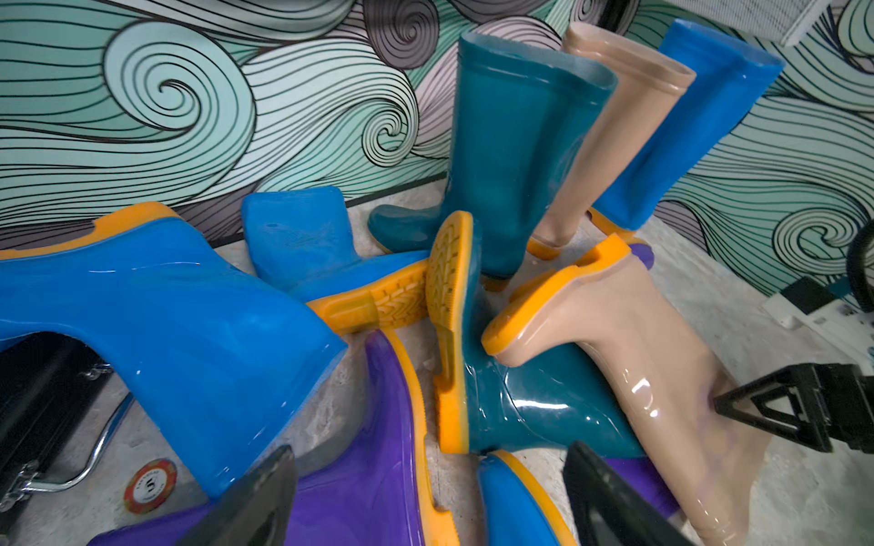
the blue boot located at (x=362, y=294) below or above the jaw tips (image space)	Above
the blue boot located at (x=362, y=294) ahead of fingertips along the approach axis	0.247 meters
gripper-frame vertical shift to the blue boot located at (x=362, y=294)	0.087 meters down
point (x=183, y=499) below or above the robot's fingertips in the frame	Below
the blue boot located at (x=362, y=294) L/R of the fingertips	Left
